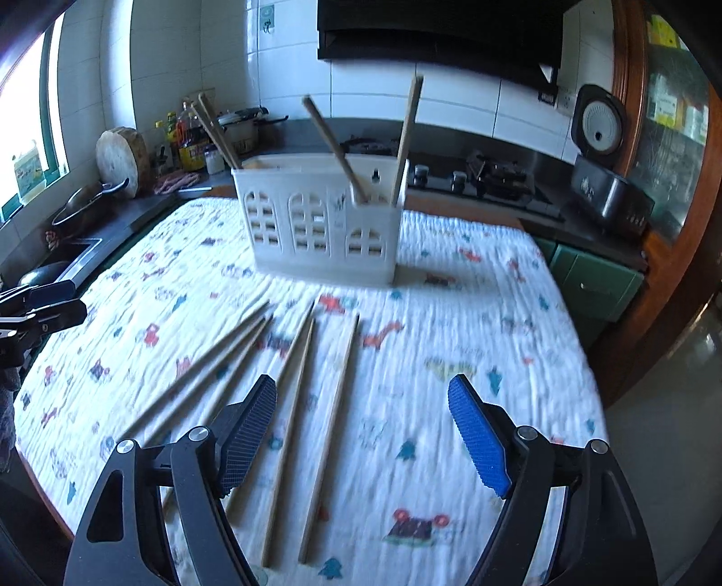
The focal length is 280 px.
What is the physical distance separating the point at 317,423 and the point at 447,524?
133mm

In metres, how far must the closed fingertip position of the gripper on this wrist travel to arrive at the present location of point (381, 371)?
0.124

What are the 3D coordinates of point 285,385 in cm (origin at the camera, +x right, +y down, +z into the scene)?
(-6.6, 7.0, 23.6)

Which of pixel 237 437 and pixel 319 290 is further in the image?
pixel 319 290

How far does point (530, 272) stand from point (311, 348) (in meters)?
0.345

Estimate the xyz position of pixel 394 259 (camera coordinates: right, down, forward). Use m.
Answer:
(0.039, -0.054, 0.313)

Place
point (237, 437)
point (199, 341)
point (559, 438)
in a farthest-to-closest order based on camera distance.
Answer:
point (199, 341)
point (559, 438)
point (237, 437)

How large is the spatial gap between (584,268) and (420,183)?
52.0 centimetres

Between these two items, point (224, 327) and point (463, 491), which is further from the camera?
point (224, 327)

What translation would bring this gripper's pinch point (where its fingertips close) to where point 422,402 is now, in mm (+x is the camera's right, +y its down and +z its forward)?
(53, 46, 98)

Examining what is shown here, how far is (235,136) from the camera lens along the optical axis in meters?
0.857

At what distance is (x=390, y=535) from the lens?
146 millimetres

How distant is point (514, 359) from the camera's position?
0.258 metres

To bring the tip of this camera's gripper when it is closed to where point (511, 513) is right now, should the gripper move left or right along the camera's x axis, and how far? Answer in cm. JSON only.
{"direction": "right", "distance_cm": 3.3}

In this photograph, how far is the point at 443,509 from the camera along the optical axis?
0.159 m

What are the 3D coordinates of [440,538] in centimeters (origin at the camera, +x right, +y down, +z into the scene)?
(5.8, 16.7, 14.2)

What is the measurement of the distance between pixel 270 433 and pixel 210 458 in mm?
155

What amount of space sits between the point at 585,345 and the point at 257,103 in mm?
1662

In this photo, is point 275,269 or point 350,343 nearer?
point 350,343

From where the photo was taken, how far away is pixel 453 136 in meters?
0.888

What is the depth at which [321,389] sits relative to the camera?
235mm

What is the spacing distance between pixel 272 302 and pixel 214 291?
0.090 metres

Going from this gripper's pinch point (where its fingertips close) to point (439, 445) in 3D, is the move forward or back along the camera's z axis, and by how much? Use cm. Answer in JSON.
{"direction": "forward", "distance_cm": 6.9}

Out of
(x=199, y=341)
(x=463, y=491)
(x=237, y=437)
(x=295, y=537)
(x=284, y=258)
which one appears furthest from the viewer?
(x=284, y=258)

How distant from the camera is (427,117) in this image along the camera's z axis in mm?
878

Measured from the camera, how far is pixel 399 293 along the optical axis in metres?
0.331

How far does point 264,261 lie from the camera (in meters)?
0.347
